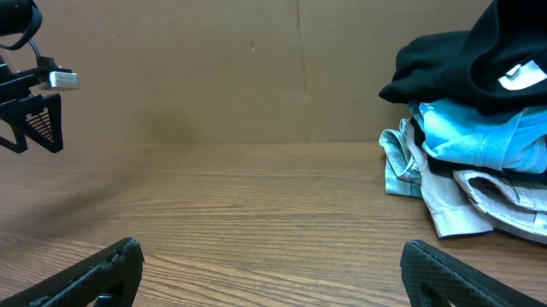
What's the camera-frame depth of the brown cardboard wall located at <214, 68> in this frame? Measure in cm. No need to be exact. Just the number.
61
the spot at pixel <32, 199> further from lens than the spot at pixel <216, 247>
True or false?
true
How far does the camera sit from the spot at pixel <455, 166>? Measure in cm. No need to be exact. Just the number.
31
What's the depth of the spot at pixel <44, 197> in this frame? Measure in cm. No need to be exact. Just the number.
57
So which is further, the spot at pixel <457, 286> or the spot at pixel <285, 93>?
spot at pixel <285, 93>
